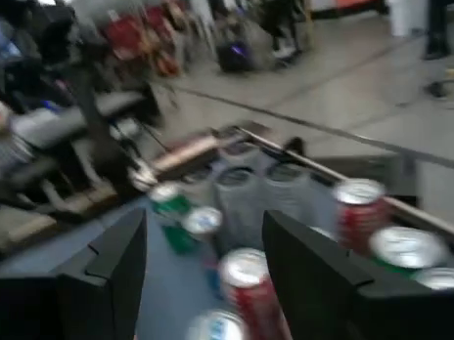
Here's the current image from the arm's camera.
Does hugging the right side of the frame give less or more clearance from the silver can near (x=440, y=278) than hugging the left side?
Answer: Less.
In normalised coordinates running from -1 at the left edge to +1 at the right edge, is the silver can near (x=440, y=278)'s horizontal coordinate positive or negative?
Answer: Positive.
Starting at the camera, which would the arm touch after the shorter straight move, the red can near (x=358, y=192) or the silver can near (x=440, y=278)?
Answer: The silver can.
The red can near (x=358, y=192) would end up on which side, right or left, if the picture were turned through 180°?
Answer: Left.
